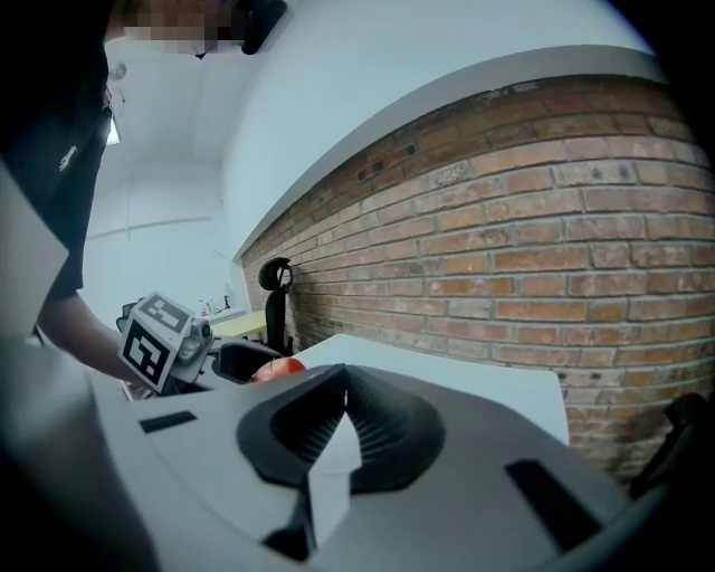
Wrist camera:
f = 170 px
Relative to the spot at (272, 171), how far back does the spot at (208, 299) sit, in mm? -> 1012mm
Along the optical axis, what's the offset from the spot at (502, 294) to the spot at (379, 327), in mm? -> 279mm
I'm wondering how far the spot at (502, 294) is from the spot at (379, 327). Answer in mm. -> 404mm
